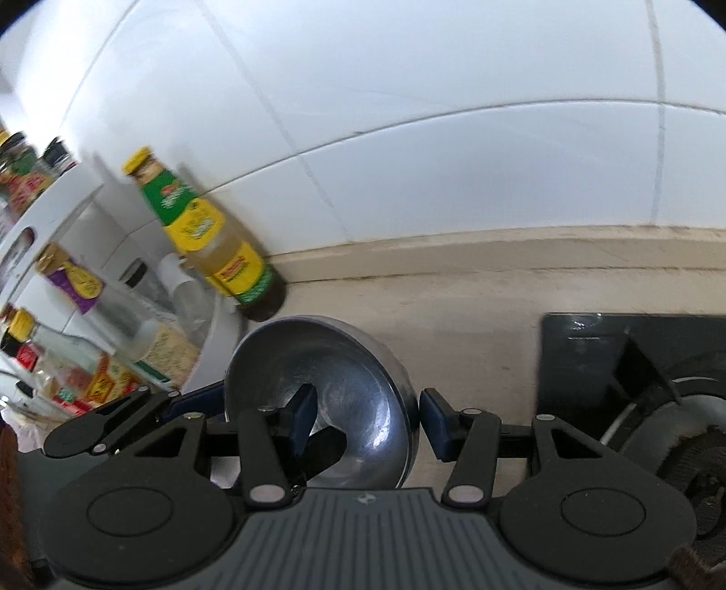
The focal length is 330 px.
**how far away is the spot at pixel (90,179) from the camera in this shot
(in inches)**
Estimated at 10.1 inches.

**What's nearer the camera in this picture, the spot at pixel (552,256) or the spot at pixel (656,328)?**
That would be the spot at pixel (656,328).

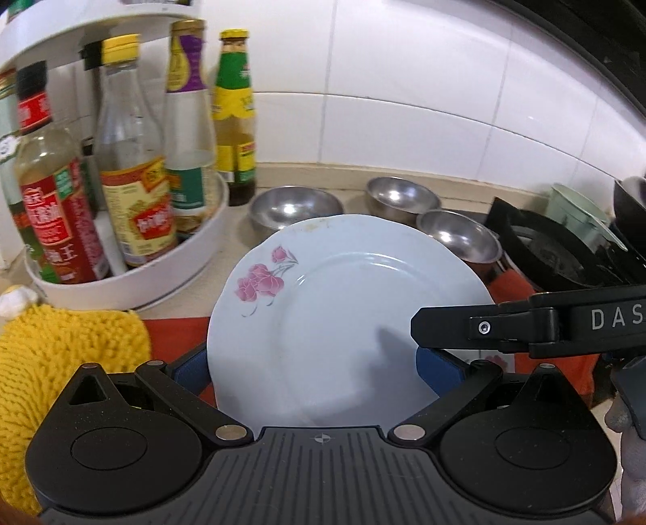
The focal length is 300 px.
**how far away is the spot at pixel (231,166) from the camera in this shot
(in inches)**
Estimated at 15.3 inches.

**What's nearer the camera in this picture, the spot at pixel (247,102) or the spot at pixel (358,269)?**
That would be the spot at pixel (358,269).

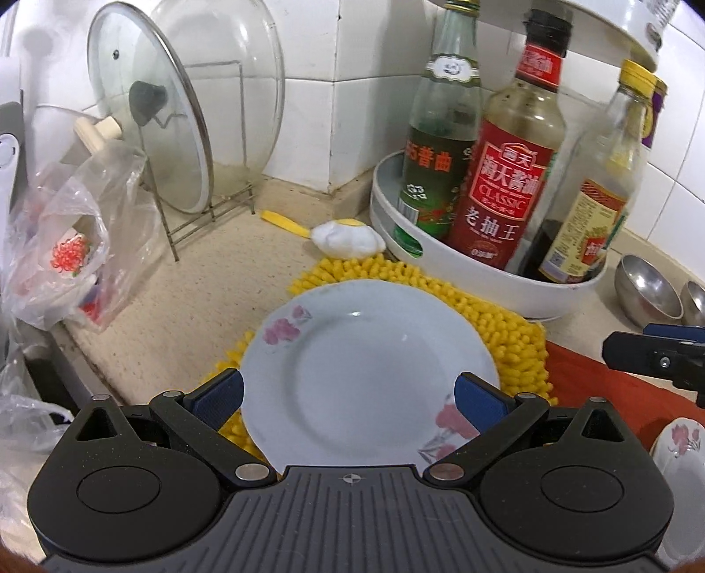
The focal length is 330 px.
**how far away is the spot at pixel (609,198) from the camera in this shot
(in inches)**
Estimated at 7.2 inches.

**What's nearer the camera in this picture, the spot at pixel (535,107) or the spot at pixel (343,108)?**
That would be the spot at pixel (535,107).

